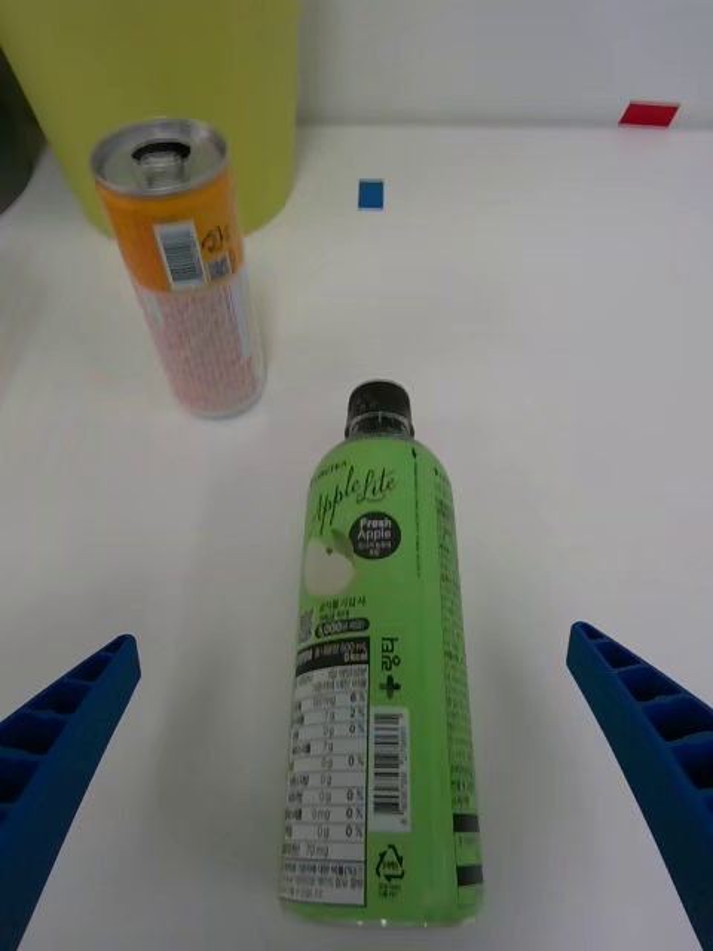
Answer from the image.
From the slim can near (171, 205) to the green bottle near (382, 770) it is 20.3 cm.
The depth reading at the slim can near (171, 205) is 21.0 cm.
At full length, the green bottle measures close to 20.3 cm.
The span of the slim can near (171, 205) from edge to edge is 4.7 cm.
